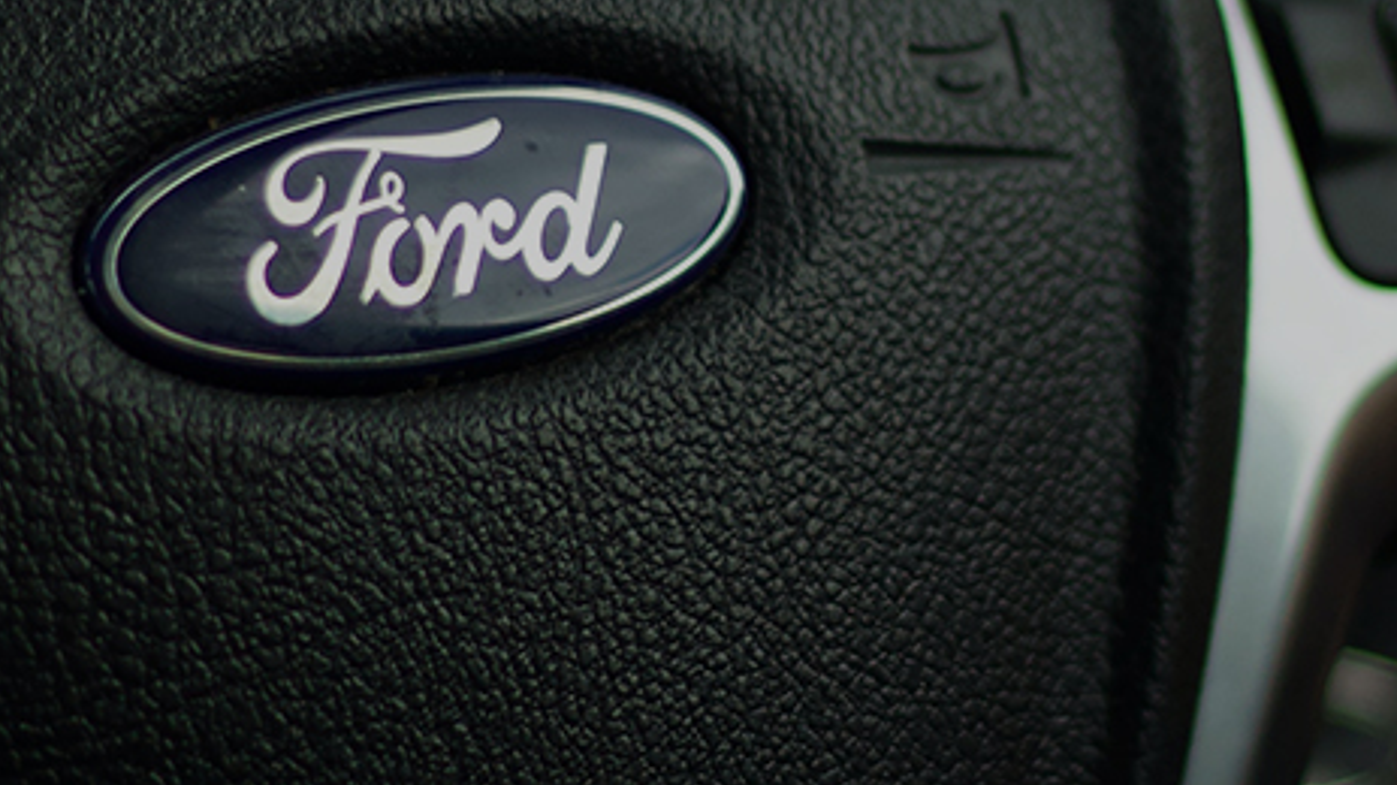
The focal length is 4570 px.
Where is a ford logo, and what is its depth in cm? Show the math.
Position in the image: (414, 227)
Opposite edges: (89, 282), (740, 182)
Size in pixels = sqrt((740 - 89)^2 + (282 - 182)^2) = 659 px
Actual size ≈ 5.5 cm
Distance = focal length * actual size / size in pixels = 4570 * 5.5 / 659 = 38.1 cm
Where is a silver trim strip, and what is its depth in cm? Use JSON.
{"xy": [1371, 460], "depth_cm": 41.4}
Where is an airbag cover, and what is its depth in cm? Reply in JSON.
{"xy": [254, 704], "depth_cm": 36.7}
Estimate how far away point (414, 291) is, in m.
0.378
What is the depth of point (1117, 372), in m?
0.403
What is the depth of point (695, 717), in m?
0.377
